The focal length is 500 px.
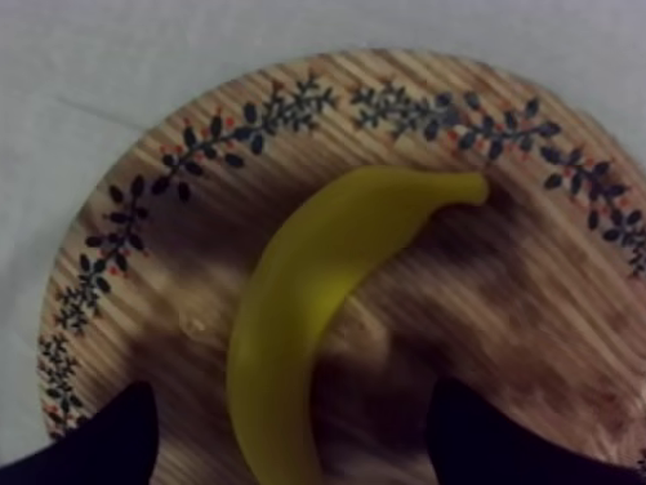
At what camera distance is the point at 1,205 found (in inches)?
9.46

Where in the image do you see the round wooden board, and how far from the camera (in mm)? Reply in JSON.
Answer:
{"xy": [571, 323], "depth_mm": 208}

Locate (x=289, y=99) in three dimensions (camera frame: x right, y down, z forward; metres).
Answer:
(-0.014, -0.061, 0.207)

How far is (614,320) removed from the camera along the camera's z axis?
205 millimetres

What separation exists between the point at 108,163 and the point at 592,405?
270mm

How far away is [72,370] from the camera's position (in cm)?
24.7

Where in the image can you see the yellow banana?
(326, 290)

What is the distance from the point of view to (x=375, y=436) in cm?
23.2

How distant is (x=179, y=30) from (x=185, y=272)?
0.12 m

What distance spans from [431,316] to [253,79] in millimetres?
130

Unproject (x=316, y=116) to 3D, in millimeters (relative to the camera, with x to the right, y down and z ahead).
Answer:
(-2, -53, 207)

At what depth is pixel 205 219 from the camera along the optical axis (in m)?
0.22

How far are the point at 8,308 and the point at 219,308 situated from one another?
0.14 m

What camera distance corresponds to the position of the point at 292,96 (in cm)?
20.6

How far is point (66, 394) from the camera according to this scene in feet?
0.82

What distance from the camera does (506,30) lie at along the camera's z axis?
7.67 inches
